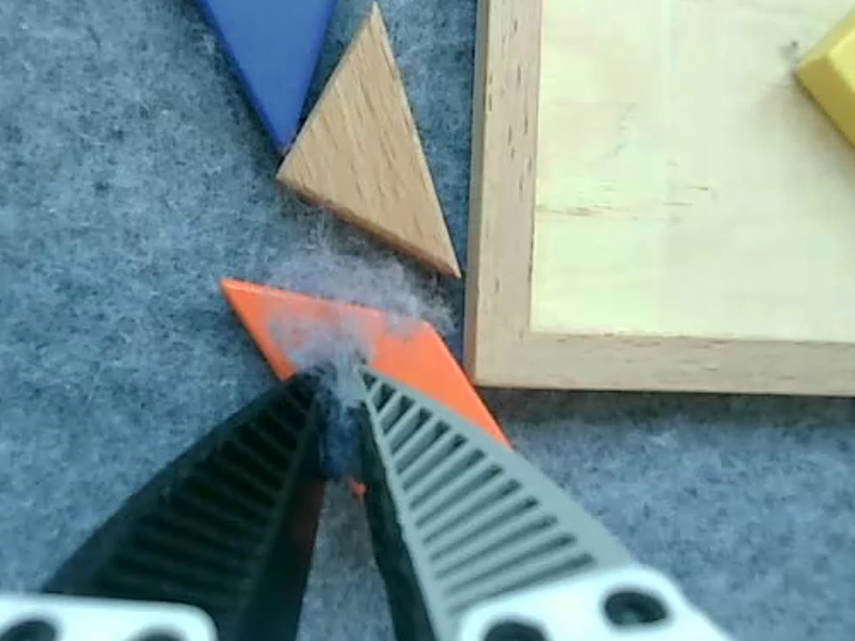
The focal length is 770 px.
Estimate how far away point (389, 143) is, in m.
0.13
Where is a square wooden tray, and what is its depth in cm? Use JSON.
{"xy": [684, 232], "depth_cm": 13.9}
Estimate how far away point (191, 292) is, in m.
0.13
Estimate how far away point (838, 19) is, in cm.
14.5
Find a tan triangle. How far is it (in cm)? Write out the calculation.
Pixel: (355, 160)
Edge pixels: (281, 182), (418, 140)
Size in pixels = sqrt((418 - 281)**2 + (182 - 140)**2) = 143 px
True size ~ 2.3 cm
Depth = focal length * true size / size in pixels = 770 * 2.3 / 143 = 12.4 cm
